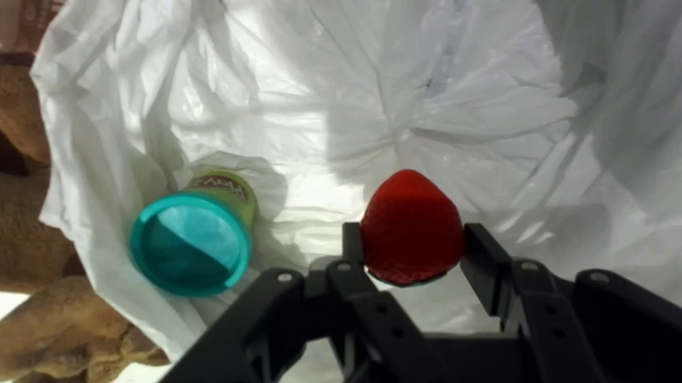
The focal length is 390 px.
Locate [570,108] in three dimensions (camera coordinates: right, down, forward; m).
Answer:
(0.110, -0.041, 0.189)

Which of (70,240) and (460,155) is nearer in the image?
(70,240)

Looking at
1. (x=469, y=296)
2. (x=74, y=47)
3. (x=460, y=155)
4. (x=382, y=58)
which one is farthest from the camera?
(x=469, y=296)

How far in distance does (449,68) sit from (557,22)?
50 mm

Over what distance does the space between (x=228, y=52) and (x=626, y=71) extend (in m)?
0.187

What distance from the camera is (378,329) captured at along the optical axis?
89 mm

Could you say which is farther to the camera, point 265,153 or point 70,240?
point 265,153

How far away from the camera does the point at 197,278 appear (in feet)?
0.580

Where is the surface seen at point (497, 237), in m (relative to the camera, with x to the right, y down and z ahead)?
(0.086, 0.024, 0.215)

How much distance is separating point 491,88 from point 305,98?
9.2 centimetres

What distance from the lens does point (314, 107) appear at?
198 mm

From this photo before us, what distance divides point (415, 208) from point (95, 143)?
0.130m

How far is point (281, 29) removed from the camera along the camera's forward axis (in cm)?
18.7

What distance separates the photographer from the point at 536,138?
0.196m

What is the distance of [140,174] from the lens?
19.3cm

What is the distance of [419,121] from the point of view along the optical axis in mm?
198

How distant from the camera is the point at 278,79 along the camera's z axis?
0.641 ft

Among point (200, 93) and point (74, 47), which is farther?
point (200, 93)

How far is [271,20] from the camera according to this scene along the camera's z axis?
185mm

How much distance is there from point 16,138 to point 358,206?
0.550ft

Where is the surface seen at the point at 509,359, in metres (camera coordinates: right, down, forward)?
(0.038, 0.038, 0.089)

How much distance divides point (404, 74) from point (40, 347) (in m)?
0.183

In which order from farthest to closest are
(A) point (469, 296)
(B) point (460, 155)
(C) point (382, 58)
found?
(A) point (469, 296), (B) point (460, 155), (C) point (382, 58)
